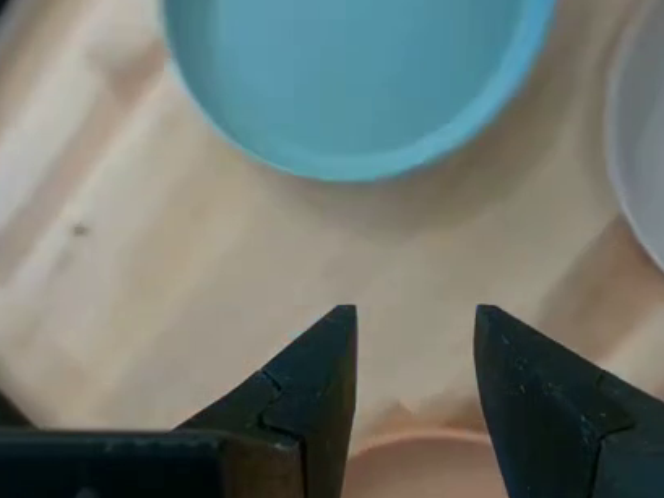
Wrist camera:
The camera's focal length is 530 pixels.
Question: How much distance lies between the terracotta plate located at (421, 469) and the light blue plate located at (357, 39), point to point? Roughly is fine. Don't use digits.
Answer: twenty-two centimetres

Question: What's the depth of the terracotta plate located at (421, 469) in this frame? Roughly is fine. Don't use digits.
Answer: twenty-seven centimetres

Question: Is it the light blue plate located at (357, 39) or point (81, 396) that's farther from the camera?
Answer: point (81, 396)

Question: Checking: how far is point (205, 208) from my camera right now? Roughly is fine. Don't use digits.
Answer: twenty-nine centimetres

